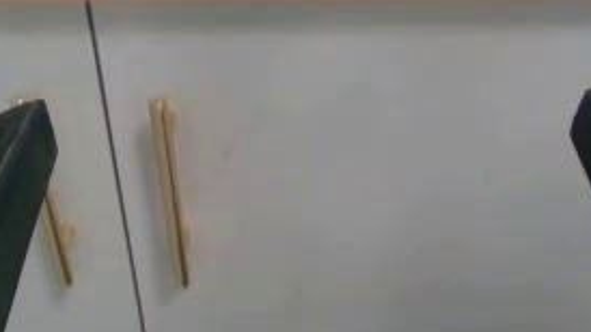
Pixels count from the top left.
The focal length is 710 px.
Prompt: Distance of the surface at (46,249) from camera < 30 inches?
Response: Yes

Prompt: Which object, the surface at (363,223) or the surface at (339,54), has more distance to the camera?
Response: The surface at (363,223)

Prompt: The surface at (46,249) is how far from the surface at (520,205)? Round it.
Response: About 13 inches

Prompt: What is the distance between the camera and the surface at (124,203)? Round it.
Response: About 18 inches

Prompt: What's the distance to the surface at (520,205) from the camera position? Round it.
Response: About 19 inches

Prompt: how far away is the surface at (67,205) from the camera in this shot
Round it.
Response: About 18 inches

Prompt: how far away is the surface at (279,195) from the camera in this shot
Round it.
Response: About 18 inches

